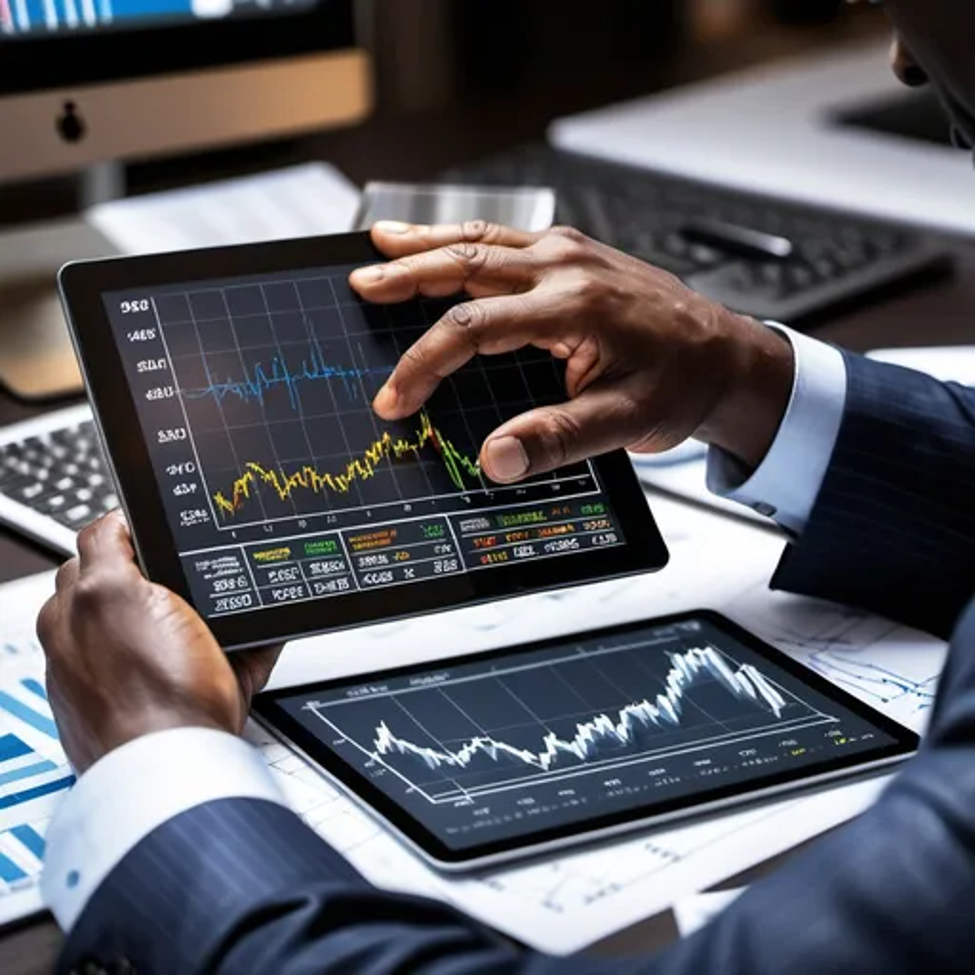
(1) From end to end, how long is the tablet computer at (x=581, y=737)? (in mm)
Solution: About 244 mm.
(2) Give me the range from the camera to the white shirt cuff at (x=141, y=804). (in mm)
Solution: About 873 mm.
